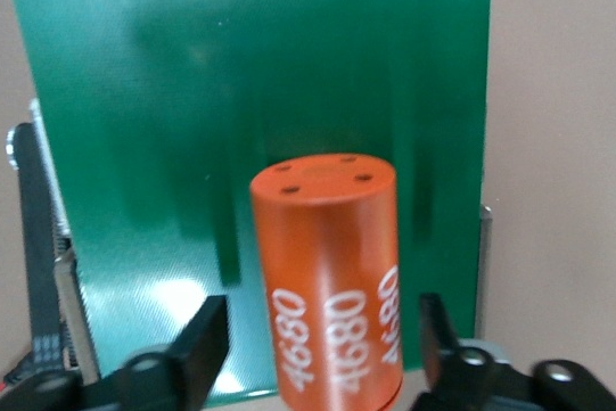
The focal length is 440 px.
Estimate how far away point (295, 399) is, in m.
0.14
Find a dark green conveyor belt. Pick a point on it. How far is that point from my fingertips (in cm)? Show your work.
Where the fingertips would meet: pixel (325, 312), depth ≈ 16.4 cm
Dark green conveyor belt: pixel (271, 39), depth ≈ 14.2 cm
Forward = object depth − fingertip depth = 14.2 − 16.4 = -2.2 cm
Right of the fingertips ≈ -1.6 cm
Down from the fingertips ≈ -9.7 cm
Straight-line distance = √(forward² + right² + down²) = √((-2.2)² + (-1.6)² + (-9.7)²) = 10.1 cm
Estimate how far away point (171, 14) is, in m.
0.13
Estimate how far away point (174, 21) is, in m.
0.14
